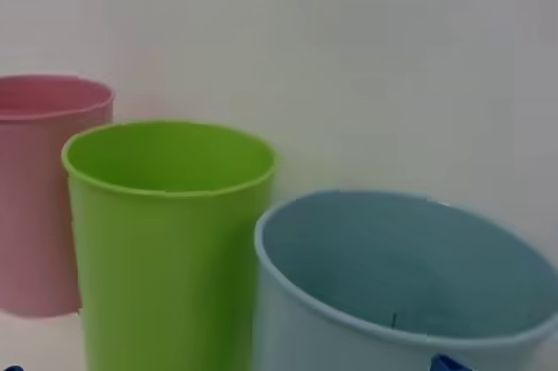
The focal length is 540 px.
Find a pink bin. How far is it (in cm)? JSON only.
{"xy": [8, 146], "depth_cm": 48.1}
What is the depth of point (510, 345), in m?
0.225
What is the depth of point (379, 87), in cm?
42.1
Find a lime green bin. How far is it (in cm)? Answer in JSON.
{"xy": [165, 262], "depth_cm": 36.8}
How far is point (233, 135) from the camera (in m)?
0.464
